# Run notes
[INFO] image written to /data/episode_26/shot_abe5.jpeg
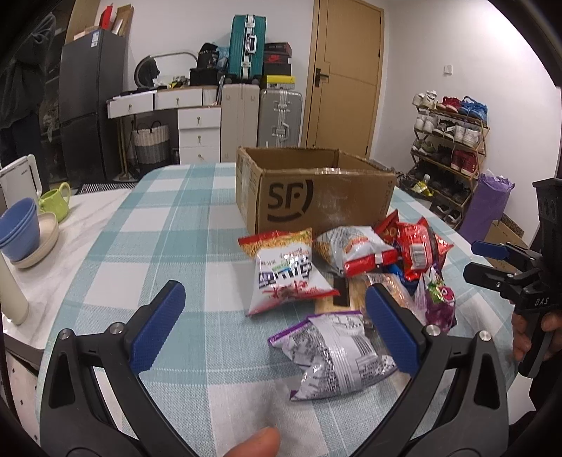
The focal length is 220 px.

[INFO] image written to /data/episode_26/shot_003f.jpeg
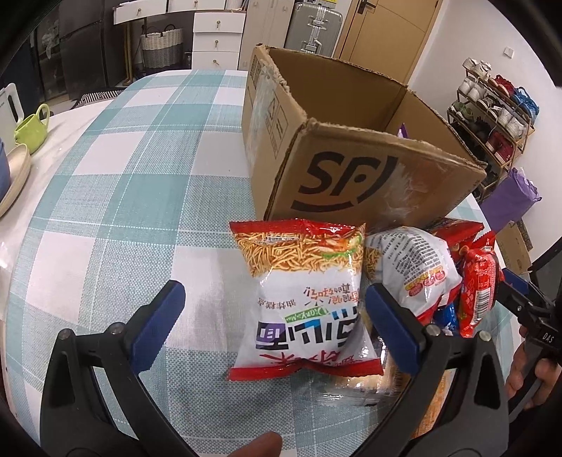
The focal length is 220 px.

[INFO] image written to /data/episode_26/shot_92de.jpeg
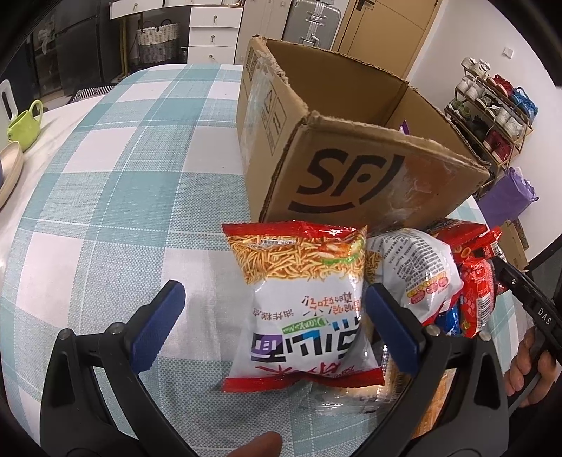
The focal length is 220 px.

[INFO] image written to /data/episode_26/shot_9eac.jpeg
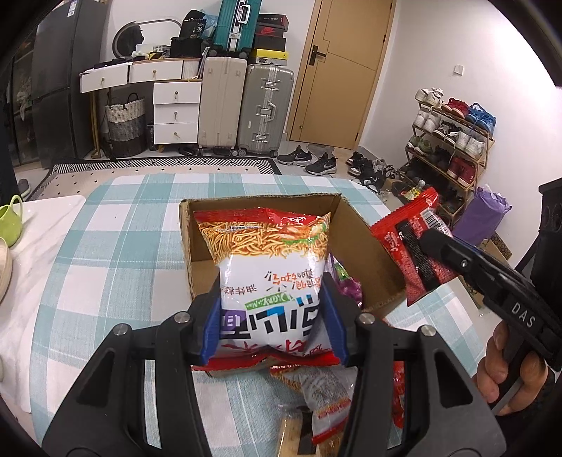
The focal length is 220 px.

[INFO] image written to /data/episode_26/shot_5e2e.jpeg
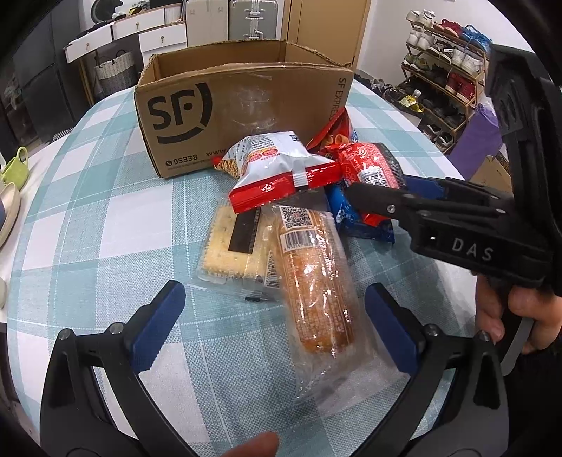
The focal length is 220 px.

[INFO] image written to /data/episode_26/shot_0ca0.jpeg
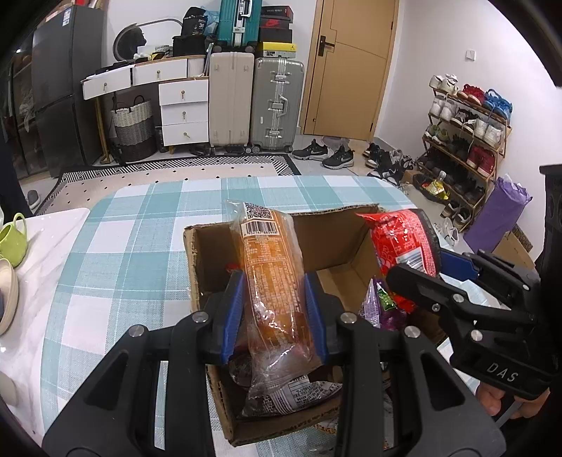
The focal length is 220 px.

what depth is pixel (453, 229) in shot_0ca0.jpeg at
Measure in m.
Depth: 1.25 metres.
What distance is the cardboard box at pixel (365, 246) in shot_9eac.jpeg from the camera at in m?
It's roughly 0.29 metres from the lens.
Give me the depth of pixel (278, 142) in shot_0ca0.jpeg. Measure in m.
Around 1.79 metres.
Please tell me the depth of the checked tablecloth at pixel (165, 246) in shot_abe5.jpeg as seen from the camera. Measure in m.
About 0.34 metres from the camera.
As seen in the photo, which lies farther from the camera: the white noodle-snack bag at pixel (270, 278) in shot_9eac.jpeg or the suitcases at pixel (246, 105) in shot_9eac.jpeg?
The suitcases is further.
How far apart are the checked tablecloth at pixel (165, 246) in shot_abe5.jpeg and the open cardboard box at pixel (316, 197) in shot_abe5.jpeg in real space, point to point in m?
Looks like 0.26 metres.
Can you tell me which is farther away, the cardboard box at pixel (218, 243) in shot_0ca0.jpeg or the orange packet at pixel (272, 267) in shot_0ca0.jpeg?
The cardboard box is further away.
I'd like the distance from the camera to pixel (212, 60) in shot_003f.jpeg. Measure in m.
About 1.44 metres.
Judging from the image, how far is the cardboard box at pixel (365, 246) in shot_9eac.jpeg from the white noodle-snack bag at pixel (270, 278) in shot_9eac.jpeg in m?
Roughly 0.23 metres.
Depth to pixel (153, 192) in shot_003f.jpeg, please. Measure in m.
It's roughly 0.21 metres from the lens.
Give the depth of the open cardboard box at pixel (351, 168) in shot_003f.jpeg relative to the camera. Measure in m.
Around 0.12 metres.
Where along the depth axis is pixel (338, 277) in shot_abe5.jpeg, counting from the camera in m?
0.28 metres, roughly.
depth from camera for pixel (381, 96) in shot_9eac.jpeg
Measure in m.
Estimated at 2.62 metres.
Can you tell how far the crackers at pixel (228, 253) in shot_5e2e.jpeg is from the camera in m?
Around 0.17 metres.
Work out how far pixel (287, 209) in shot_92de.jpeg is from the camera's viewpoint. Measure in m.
Somewhere near 0.14 metres.
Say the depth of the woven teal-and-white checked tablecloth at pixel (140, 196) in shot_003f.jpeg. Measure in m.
The woven teal-and-white checked tablecloth at pixel (140, 196) in shot_003f.jpeg sits about 0.21 metres away.
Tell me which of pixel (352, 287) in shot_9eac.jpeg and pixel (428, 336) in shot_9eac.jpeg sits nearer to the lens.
Pixel (428, 336) in shot_9eac.jpeg is nearer the lens.
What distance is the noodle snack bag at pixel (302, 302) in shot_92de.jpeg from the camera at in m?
Depth: 0.11 metres.
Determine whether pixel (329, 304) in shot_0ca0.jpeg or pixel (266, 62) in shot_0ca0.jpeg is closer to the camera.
Pixel (329, 304) in shot_0ca0.jpeg is closest.
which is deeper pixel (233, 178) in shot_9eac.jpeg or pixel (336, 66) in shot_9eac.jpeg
Probably pixel (336, 66) in shot_9eac.jpeg.
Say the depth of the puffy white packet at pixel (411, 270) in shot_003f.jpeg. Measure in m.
The depth is 0.14 metres.
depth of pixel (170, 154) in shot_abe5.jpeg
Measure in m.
About 2.07 metres.
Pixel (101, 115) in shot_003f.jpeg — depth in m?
Estimated at 0.28 metres.
